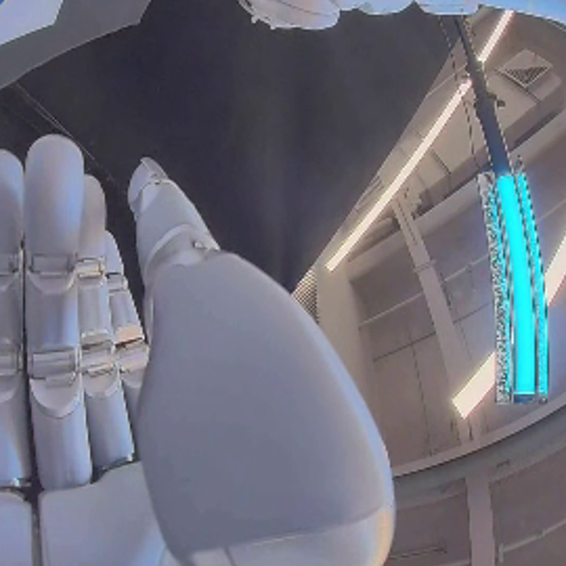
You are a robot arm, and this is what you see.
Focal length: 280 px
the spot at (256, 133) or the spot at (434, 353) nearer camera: spot at (256, 133)
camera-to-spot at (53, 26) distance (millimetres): 225
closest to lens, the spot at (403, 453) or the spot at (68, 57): spot at (68, 57)
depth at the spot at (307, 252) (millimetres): 1493
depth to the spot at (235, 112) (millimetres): 991
